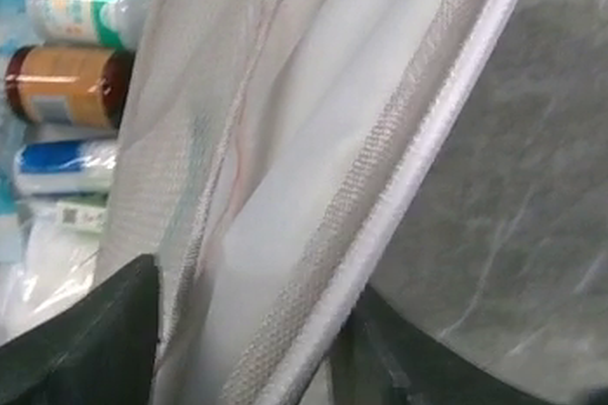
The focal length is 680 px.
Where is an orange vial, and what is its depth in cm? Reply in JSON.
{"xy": [66, 86], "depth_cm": 36.1}
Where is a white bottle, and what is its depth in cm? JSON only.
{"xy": [77, 2], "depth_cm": 36.6}
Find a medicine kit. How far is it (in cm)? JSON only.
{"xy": [42, 132], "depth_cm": 39.1}
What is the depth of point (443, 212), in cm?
35.9
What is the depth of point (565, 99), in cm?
35.4
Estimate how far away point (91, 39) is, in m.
0.373
